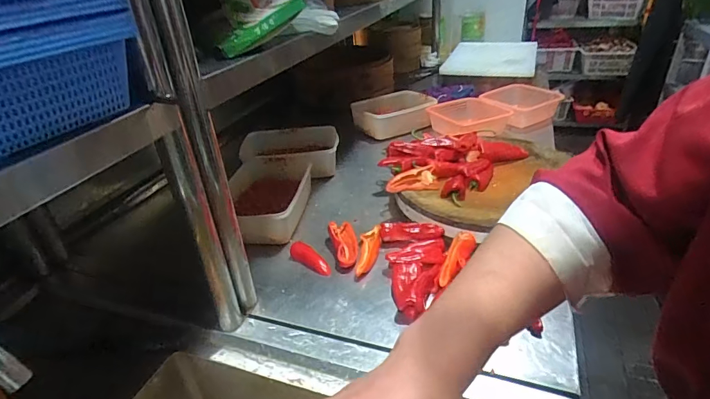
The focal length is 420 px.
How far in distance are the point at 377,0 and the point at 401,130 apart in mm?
392

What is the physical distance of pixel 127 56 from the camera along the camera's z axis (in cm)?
44.5

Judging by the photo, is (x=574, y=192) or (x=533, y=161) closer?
(x=574, y=192)

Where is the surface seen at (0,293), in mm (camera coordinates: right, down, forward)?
(-698, 185, 822)

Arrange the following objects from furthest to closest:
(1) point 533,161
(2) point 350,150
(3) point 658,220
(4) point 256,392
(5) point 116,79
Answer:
(2) point 350,150 → (1) point 533,161 → (4) point 256,392 → (5) point 116,79 → (3) point 658,220

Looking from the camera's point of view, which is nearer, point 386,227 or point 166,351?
point 166,351

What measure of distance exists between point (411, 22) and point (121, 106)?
71.69 inches

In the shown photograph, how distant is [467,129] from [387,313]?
0.672 metres

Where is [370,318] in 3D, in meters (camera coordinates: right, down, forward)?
(0.025, 0.193, 0.681)

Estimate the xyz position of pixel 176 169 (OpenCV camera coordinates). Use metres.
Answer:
(-0.237, -0.040, 0.554)

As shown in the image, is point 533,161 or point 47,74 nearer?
point 47,74

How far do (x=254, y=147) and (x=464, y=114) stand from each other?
0.705 m

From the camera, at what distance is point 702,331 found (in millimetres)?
279

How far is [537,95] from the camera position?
1442 mm

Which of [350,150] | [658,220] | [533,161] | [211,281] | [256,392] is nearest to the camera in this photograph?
[658,220]

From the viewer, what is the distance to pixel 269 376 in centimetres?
62.1

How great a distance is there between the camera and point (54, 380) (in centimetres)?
65.3

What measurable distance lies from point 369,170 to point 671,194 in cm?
93.7

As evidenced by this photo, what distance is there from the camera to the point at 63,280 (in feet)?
2.799

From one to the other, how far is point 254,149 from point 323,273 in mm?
578

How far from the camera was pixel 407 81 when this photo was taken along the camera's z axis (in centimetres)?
189.9

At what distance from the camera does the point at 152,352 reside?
0.675 metres

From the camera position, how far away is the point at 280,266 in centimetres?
82.8
